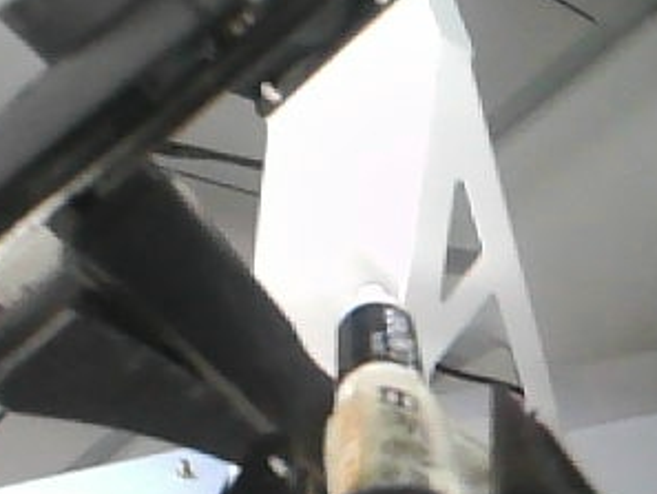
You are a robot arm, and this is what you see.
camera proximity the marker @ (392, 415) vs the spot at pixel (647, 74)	the marker @ (392, 415)
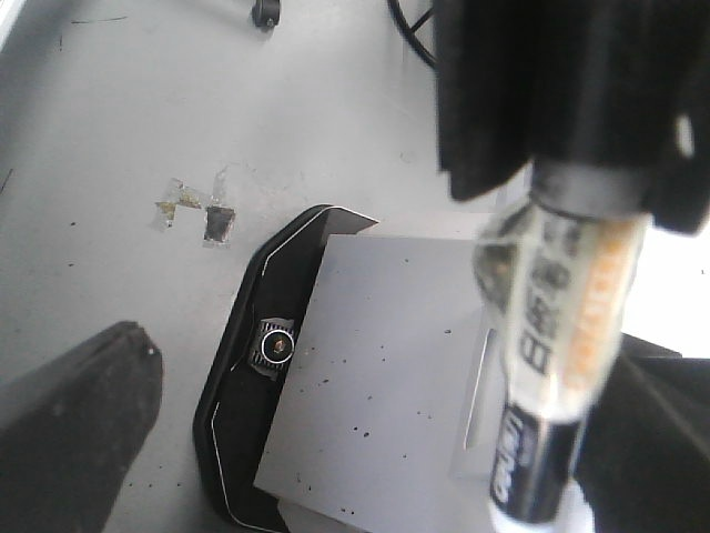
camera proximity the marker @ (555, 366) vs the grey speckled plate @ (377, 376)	the marker
